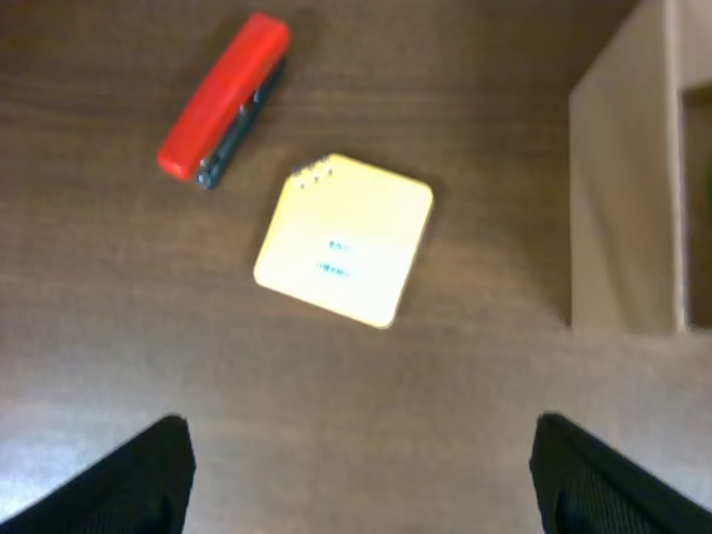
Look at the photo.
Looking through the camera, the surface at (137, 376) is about 28.1 centimeters away.
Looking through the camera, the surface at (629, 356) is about 25.3 centimeters away.
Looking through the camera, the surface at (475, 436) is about 25.8 centimeters away.
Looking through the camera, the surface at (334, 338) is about 27.1 centimeters away.
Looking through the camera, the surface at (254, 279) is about 27.9 centimeters away.
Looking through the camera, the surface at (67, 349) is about 28.7 centimeters away.
